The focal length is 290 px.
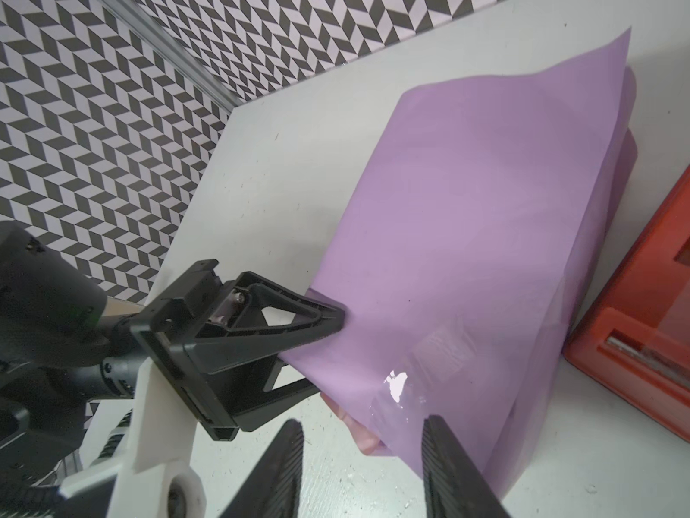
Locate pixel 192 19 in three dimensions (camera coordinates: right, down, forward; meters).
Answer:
(-0.265, -0.387, 0.487)

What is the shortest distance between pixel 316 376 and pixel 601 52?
7.95 inches

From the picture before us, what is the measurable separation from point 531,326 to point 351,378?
0.083 m

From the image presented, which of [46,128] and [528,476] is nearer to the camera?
[528,476]

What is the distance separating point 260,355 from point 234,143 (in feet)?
1.703

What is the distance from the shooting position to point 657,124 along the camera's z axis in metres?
0.184

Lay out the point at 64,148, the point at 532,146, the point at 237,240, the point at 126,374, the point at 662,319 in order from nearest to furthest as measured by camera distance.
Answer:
1. the point at 662,319
2. the point at 532,146
3. the point at 126,374
4. the point at 237,240
5. the point at 64,148

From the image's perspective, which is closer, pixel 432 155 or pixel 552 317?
pixel 552 317

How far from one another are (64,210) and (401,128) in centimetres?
65.5

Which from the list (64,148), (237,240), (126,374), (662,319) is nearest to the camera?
(662,319)

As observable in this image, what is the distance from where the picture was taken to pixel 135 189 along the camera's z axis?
1.958 feet

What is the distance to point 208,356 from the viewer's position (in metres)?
0.147

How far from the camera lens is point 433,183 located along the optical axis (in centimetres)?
16.9

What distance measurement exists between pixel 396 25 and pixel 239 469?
502 millimetres

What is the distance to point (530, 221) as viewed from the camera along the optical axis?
134mm

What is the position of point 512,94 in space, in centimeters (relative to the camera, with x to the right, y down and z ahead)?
(8.8, -8.1, 15.7)

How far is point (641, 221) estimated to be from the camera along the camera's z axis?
0.563 ft

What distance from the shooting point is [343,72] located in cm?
41.3

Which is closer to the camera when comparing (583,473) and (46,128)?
(583,473)

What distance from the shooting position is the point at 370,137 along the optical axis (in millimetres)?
330

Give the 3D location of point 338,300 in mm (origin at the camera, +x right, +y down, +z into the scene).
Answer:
(-4, 24, 177)

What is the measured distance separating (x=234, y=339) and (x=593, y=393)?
18.8 centimetres

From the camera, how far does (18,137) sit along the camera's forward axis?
46.0 centimetres
